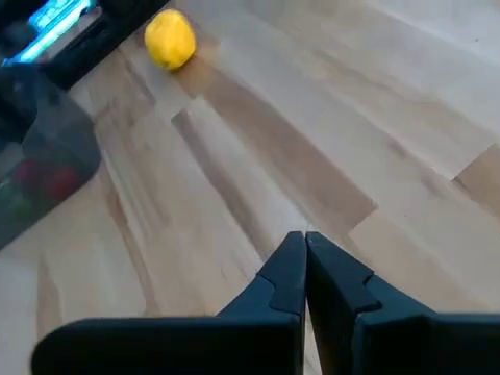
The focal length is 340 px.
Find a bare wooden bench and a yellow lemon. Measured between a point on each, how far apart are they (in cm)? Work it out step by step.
Bare wooden bench: at (375, 135), depth ≈ 25.7 cm
Yellow lemon: at (170, 39), depth ≈ 37.1 cm
Offset across the image ≈ 22.9 cm
Depth offset = 37.1 − 25.7 = 11.4 cm
Straight-line distance = √(offset across the image² + depth offset²) = √(22.9² + 11.4²) = 25.6 cm
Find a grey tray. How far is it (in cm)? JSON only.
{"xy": [26, 188], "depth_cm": 34.7}
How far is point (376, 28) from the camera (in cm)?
30.5
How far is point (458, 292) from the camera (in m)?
0.191
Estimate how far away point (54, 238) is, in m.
0.356
